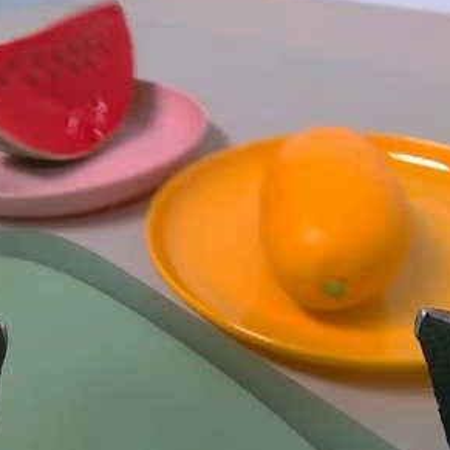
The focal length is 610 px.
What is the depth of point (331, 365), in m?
0.226
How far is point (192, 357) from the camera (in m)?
0.237
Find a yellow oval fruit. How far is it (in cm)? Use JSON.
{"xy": [333, 211], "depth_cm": 23.5}
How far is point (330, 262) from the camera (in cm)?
22.6
